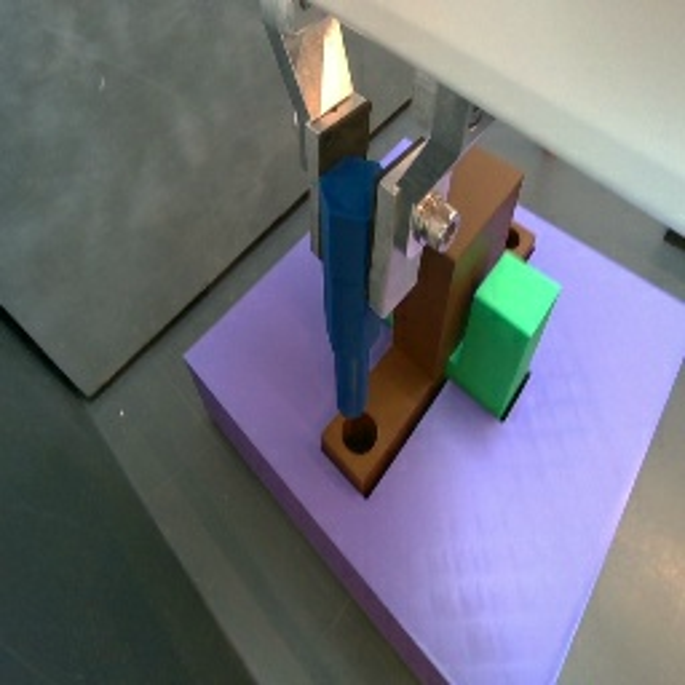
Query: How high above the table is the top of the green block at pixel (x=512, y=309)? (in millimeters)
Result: Its top is 108 millimetres up.
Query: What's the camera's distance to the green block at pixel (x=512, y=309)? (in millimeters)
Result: 196 millimetres from the camera.
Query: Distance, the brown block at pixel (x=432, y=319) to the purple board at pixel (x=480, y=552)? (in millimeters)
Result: ~87 millimetres
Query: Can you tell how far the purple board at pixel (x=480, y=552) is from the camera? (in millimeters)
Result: Close to 199 millimetres.
